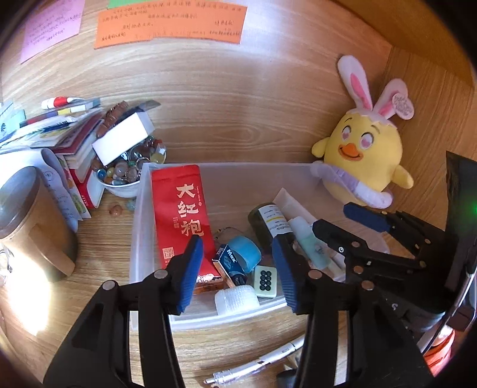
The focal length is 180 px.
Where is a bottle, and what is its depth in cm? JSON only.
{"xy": [267, 221], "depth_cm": 20.1}
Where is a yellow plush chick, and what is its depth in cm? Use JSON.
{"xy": [365, 147], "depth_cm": 23.2}
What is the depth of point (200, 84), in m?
0.227
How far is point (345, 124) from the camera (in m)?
0.269
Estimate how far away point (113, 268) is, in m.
0.162
